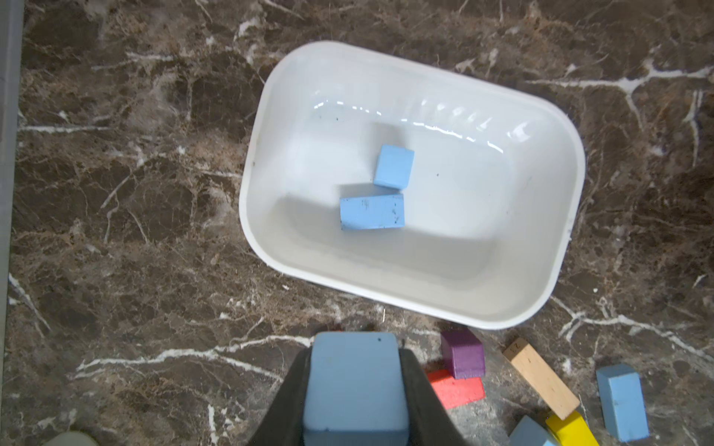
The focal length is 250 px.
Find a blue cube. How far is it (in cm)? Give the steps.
Position in the image: (395, 161)
Opposite edges: (377, 163), (411, 171)
Span in pixels = √((411 − 377)² + (171 − 163)²) = 35 px
True span ≈ 3.0 cm
Depth = focal length × true span ÷ span in pixels = 250 × 3.0 ÷ 35 = 21.4 cm
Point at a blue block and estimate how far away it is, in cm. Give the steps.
Position in the image: (355, 400)
Opposite edges: (307, 388), (404, 388)
Span in pixels = 404 − 307 = 97 px
True span ≈ 2.9 cm
Depth = focal length × true span ÷ span in pixels = 250 × 2.9 ÷ 97 = 7.5 cm
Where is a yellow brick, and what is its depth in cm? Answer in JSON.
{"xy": [571, 431], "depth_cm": 23.9}
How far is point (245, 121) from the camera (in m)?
0.249
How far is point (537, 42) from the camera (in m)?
0.243
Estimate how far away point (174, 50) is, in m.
0.248
